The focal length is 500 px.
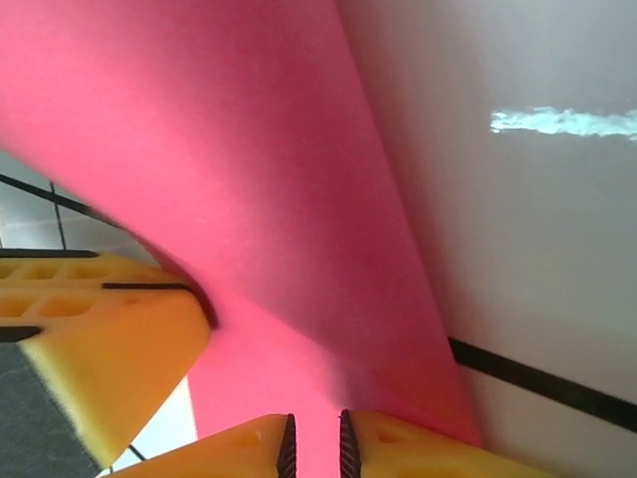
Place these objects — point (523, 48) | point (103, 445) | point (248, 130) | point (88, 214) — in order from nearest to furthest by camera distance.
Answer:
1. point (523, 48)
2. point (248, 130)
3. point (103, 445)
4. point (88, 214)

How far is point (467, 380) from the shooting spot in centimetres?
7.8

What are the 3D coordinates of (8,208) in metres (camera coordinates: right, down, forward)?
(-0.149, -0.015, 0.234)

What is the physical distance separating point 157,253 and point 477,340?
9.0cm

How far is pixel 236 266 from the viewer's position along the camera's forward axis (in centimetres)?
9.8

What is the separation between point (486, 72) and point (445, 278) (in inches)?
1.17

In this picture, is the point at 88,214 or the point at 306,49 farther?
the point at 88,214

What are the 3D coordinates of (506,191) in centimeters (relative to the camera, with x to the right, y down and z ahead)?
(2.5, -0.6, 6.6)

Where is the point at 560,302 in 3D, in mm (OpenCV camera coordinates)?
(31, 8, 65)

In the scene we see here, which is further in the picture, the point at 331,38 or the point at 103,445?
the point at 103,445

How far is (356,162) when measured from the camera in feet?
0.240

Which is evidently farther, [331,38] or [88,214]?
[88,214]

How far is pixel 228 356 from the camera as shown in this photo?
0.398 ft

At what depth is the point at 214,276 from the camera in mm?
105

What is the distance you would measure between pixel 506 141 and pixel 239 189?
0.044 metres

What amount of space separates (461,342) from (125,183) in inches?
2.89

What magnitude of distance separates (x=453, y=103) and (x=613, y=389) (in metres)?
0.042

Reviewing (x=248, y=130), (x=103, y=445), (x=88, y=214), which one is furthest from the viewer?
(x=88, y=214)

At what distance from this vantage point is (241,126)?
81 mm

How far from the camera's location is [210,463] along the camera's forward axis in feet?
0.227

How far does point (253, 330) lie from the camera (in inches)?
4.27

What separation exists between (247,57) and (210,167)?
0.070ft

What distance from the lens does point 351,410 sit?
8.8cm
